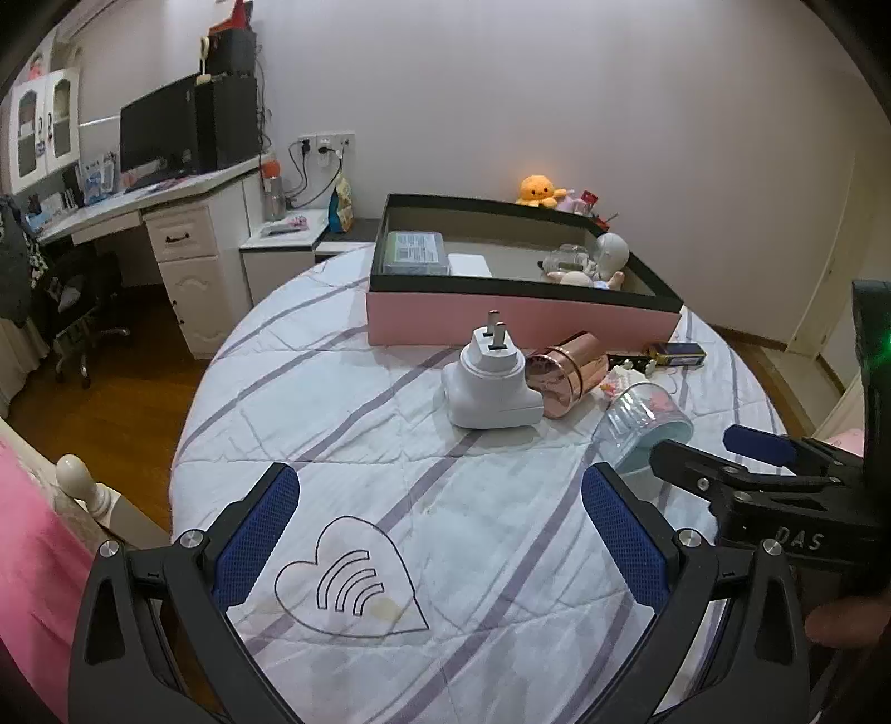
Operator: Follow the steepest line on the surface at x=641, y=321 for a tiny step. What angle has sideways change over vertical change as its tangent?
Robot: 2°.
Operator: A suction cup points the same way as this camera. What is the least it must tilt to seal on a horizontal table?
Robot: 49°.
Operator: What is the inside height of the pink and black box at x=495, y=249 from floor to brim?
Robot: 5 centimetres.
